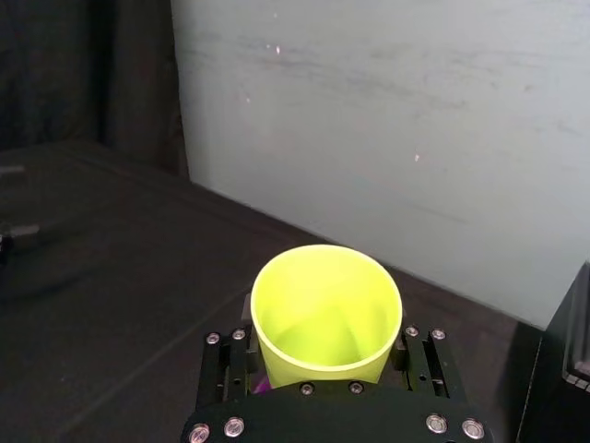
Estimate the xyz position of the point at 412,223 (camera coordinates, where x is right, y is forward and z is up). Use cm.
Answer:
(21.3, 68.1, 0.7)

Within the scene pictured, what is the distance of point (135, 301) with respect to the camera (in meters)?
0.356

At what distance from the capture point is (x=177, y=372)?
0.291 m

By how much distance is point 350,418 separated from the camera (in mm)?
112

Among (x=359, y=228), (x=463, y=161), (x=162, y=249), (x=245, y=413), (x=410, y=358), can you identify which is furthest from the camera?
(x=359, y=228)

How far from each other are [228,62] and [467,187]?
566mm

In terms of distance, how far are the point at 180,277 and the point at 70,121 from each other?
53.5 centimetres

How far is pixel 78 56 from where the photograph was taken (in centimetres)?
67.9

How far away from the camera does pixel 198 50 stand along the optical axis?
839mm

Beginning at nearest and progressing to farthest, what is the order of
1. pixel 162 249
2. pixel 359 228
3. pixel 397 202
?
1. pixel 162 249
2. pixel 397 202
3. pixel 359 228

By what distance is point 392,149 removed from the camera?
646 millimetres

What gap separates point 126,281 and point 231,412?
1.010 feet

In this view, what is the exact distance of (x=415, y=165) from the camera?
0.633 metres

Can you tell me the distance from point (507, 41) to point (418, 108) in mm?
147

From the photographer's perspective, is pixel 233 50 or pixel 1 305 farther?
pixel 233 50

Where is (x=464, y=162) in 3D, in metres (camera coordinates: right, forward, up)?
(0.266, 0.580, 0.103)

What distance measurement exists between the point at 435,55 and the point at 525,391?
0.468 meters

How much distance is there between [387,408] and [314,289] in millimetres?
74

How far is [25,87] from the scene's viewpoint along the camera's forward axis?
0.644 m

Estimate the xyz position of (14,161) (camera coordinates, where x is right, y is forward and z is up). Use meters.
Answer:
(-0.499, 0.630, 0.116)

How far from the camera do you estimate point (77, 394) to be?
0.269 meters

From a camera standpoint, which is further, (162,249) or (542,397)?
(162,249)

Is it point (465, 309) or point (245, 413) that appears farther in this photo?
point (465, 309)
